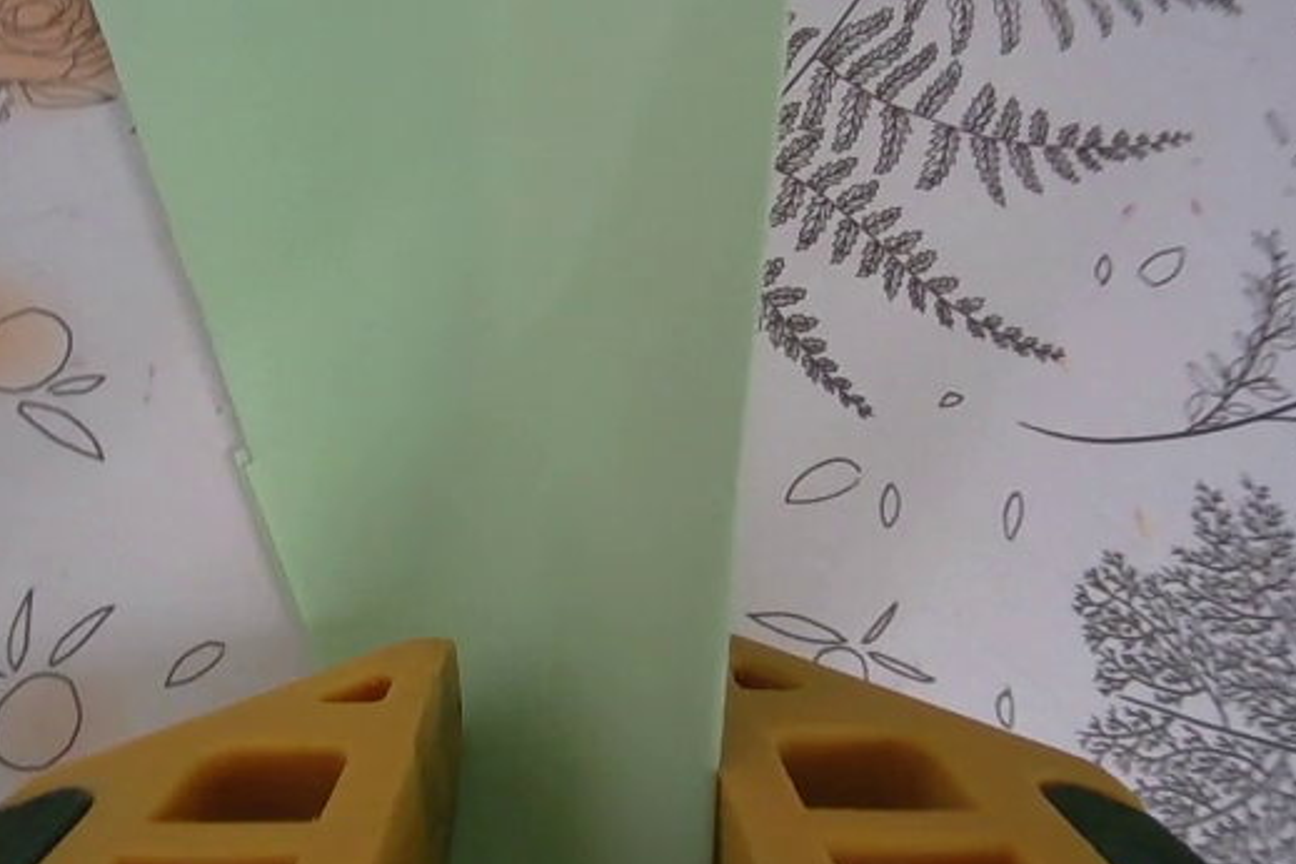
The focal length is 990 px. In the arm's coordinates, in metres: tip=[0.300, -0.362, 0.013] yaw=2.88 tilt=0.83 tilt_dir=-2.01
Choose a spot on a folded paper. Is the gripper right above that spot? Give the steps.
Folded paper: pixel (455, 168)
Where the gripper would land: (561, 683)
Error right in the picture: about -0.011 m
Error up in the picture: about 0.053 m
Picture right, in the arm's axes = (cos(yaw), sin(yaw)) = (cos(2.88), sin(2.88)) = (-0.966, 0.259)
Picture up, in the arm's axes = (-sin(yaw), cos(yaw)) = (-0.259, -0.966)
Move = error right * picture right + error up * picture up = -0.011 * (-0.966, 0.259) + 0.053 * (-0.259, -0.966) = (-0.003, -0.054) m
Goal = tip + move = (0.300, -0.362) + (-0.003, -0.054) = (0.297, -0.416) m
Length of the move = sqrt((-0.003)^2 + (-0.054)^2) = 0.054 m
Lined up (within 0.02 m)? 0.054 >= 0.02, so no
